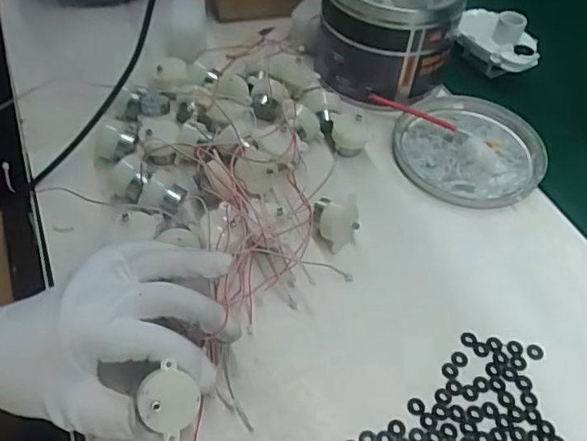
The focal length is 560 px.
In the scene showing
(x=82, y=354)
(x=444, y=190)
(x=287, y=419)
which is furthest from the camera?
(x=444, y=190)

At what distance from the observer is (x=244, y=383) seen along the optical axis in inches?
13.59

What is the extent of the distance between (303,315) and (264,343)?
0.033 m

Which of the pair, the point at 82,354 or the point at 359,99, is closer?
the point at 82,354

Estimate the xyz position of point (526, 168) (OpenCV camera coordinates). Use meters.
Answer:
(0.203, -0.045, 0.483)

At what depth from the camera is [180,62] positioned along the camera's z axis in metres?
0.509

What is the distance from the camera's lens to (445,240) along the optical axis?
424mm

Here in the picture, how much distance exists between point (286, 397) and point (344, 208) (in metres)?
0.140

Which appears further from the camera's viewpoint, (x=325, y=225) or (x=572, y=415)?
(x=325, y=225)

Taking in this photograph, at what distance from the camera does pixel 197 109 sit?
467 mm

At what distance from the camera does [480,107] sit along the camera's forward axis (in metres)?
0.527

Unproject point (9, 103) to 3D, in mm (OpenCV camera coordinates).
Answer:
(-248, -102, 495)

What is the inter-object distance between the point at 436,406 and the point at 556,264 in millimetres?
148

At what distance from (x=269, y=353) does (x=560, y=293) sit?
209 millimetres

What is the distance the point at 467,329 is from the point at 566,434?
0.083m

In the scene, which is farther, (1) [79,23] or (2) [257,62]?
(1) [79,23]

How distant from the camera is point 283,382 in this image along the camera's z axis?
34.8 cm

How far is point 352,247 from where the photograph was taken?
41.9 cm

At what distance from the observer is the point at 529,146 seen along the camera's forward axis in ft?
1.627

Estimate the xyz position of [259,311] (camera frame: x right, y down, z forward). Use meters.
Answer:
(-0.023, 0.062, 0.378)

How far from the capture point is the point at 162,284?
33.0 centimetres

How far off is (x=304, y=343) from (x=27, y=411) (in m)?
0.164

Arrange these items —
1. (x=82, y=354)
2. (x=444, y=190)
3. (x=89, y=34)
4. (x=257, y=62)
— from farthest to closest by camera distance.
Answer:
(x=89, y=34) > (x=257, y=62) > (x=444, y=190) > (x=82, y=354)
